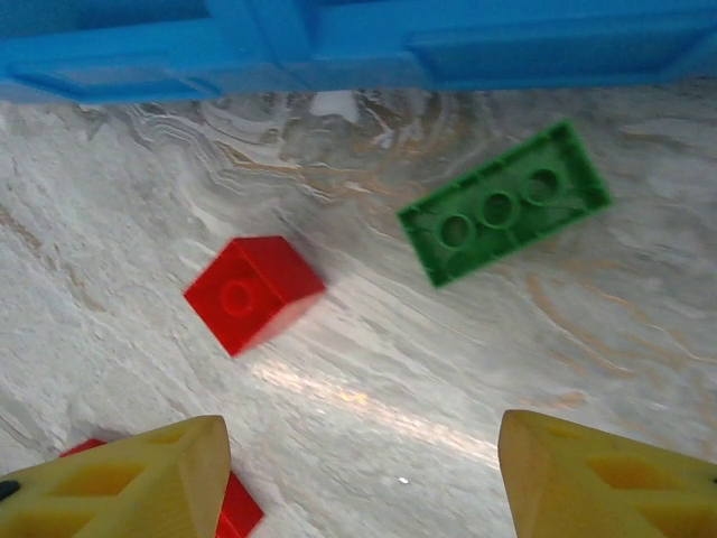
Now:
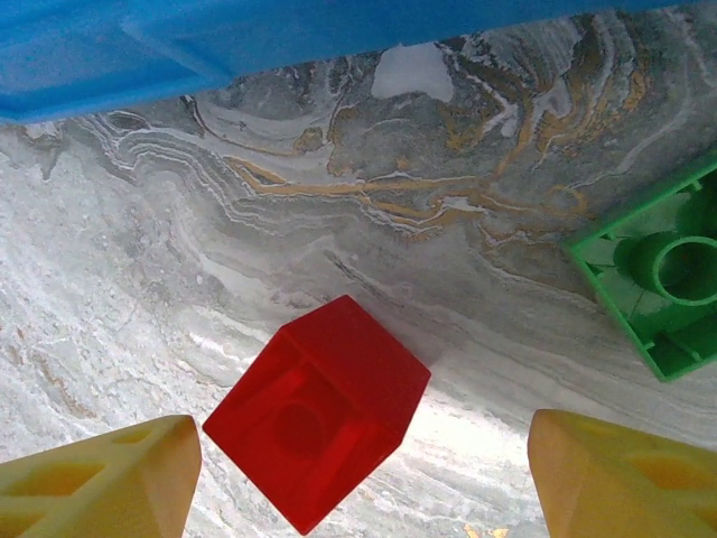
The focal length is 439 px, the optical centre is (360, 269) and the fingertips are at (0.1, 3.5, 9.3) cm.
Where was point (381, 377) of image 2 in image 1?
[288, 279]
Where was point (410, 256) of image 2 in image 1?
[323, 216]
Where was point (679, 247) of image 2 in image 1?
[453, 219]
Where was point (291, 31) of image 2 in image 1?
[254, 81]
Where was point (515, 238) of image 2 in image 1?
[385, 210]
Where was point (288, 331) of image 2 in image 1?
[236, 243]
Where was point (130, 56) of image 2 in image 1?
[160, 77]
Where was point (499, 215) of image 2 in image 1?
[376, 195]
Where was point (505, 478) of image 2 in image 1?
[367, 361]
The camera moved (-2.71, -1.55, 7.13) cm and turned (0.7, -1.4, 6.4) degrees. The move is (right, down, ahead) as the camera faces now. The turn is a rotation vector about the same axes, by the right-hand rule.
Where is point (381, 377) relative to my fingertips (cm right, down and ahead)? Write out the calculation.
Match in image 1: (288, 279)
Lens distortion: small
With the camera's turn undone = (288, 279) rotated by (-0.7, 1.4, -6.4) degrees = (301, 292)
Shift in y = 292 − 377 = -85 px
Pixels from centre = 292 − 269 = 23 px
Depth = (focal length × move down − pixels from centre × move ahead) ÷ shift = (439 × (-1.55) − 23 × 7.13) ÷ (-85) = (-680.45 − 163.99) ÷ (-85) = -844.44 ÷ (-85) = 9.9 cm
Right of the camera = (x − centre x) × depth ÷ focal length = (381 − 360) × 9.9 ÷ 439 = 0.5 cm
Down from the camera = (y − centre y) × depth ÷ focal length = (377 − 269) × 9.9 ÷ 439 = 2.4 cm
From the fingertips = (right, down, depth) − fingertips = (0.5, 2.4, 9.9) − (0.1, 3.5, 9.3) = (0.4, -1.1, 0.6) cm
Is that point where the fingertips would close? maybe
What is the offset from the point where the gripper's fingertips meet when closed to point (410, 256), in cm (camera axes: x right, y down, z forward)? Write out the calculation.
Match in image 1: (323, 216)
Lens distortion: small
With the camera's turn undone = (323, 216) rotated by (-0.7, 1.4, -6.4) degrees = (328, 225)
Shift in x = 328 − 410 = -82 px
Pixels from centre = 328 − 360 = -32 px
Depth = (focal length × move right − pixels from centre × move ahead) ÷ shift = (439 × (-2.71) − (-32) × 7.13) ÷ (-82) = (-1189.69 − (-228.16)) ÷ (-82) = -961.53 ÷ (-82) = 11.7 cm
Right of the camera = (x − centre x) × depth ÷ focal length = (410 − 360) × 11.7 ÷ 439 = 1.3 cm
Down from the camera = (y − centre y) × depth ÷ focal length = (256 − 269) × 11.7 ÷ 439 = -0.3 cm
From the fingertips = (right, down, depth) − fingertips = (1.3, -0.3, 11.7) − (0.1, 3.5, 9.3) = (1.2, -3.8, 2.4) cm
Is that point where the fingertips would close? no
